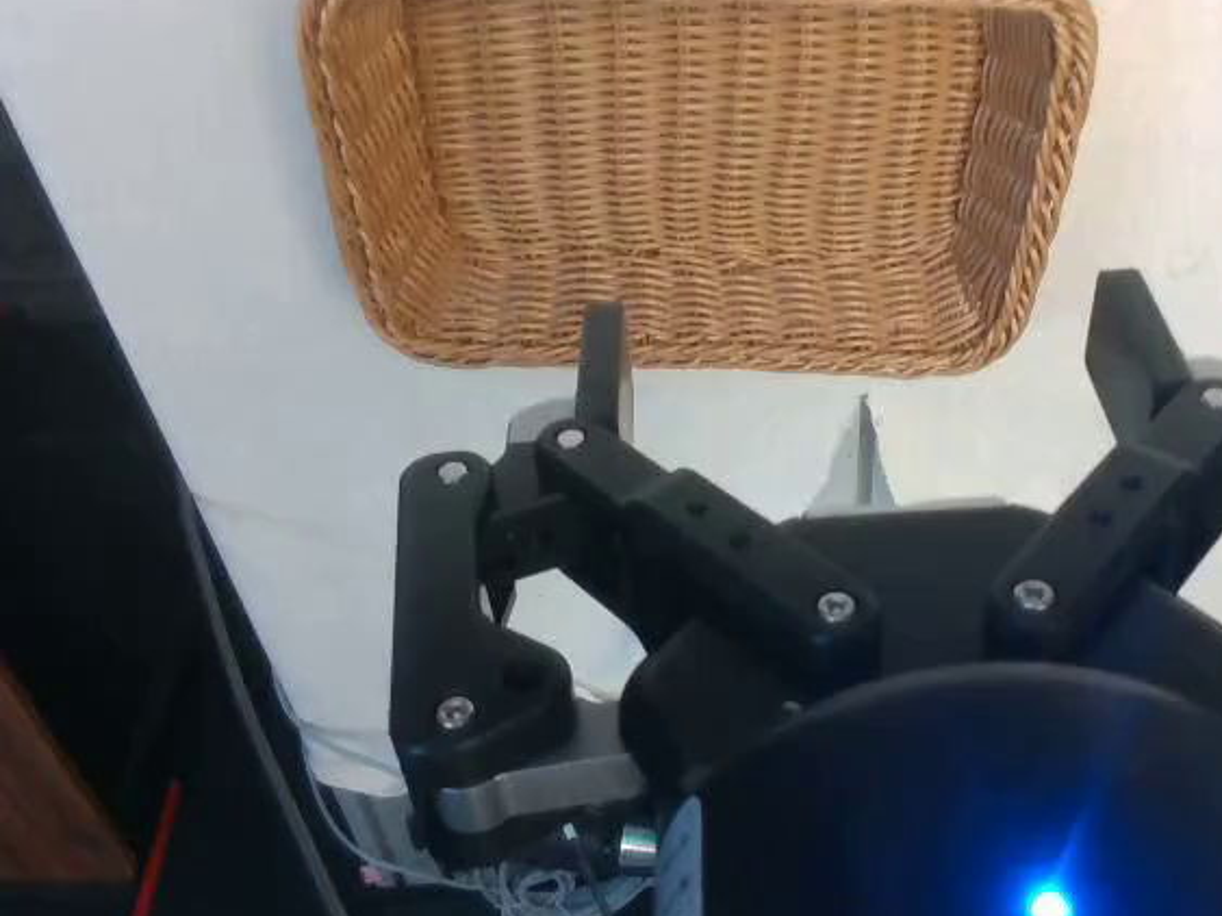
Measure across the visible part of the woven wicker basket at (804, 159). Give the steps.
Real span ≈ 29.9 cm
Edges: (325, 152), (1069, 170)
Span in the image = sqrt((1069 - 325)^2 + (170 - 152)^2) = 744 px
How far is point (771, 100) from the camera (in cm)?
56.7
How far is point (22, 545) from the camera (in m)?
1.190
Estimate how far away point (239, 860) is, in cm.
118.1
